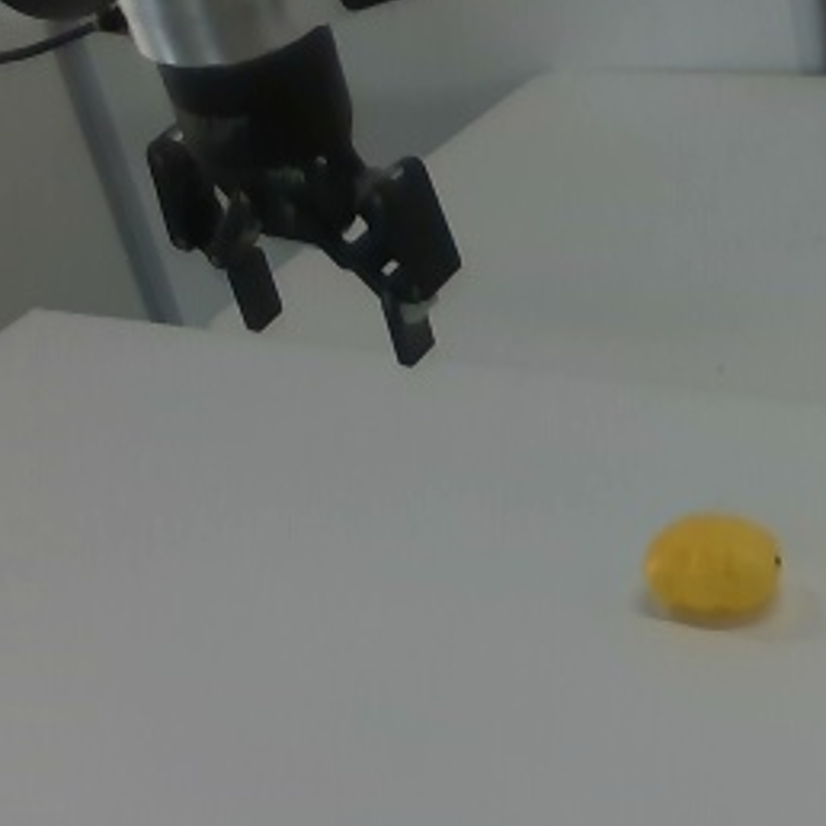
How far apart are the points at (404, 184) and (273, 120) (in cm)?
6.2
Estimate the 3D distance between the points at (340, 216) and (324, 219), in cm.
0.8
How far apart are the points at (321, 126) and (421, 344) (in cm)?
11.4
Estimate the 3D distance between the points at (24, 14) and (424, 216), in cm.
20.8
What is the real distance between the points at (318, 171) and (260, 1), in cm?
8.8
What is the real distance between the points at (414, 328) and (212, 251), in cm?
11.0
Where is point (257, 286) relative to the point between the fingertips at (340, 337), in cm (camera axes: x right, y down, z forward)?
-4.1, -2.5, 0.6
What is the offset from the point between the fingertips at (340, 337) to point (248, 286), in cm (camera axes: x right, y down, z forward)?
-4.5, -2.5, 0.0
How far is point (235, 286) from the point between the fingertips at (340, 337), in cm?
5.6
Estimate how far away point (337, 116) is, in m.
0.844
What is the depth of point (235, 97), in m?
0.811
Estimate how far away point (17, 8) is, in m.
0.692
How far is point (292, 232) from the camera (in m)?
0.885
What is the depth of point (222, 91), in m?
0.810
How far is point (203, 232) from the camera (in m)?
0.928
